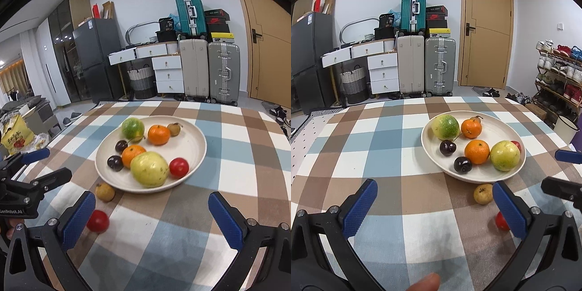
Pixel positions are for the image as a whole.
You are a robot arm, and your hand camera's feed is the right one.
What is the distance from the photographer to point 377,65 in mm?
1312

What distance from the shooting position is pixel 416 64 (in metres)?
1.370

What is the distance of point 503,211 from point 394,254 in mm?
126

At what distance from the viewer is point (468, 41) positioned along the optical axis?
64.89 inches

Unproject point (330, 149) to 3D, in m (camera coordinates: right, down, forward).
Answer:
(-0.224, 0.011, 0.230)

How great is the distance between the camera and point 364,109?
0.375 metres

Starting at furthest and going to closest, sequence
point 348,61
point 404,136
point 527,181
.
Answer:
point 348,61 → point 404,136 → point 527,181

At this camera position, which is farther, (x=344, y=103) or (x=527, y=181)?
(x=344, y=103)

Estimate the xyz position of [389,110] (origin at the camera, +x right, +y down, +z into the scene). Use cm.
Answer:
(-13.4, -10.1, 37.1)

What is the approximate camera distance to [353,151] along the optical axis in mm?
233

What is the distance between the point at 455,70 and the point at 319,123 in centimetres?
210.8

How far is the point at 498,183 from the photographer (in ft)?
0.323

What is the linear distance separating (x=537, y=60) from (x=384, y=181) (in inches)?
92.97

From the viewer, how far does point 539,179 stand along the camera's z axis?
0.655 feet

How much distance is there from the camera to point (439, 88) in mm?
1592

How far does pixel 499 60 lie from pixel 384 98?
2.001 meters

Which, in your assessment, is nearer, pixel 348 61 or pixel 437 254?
pixel 437 254
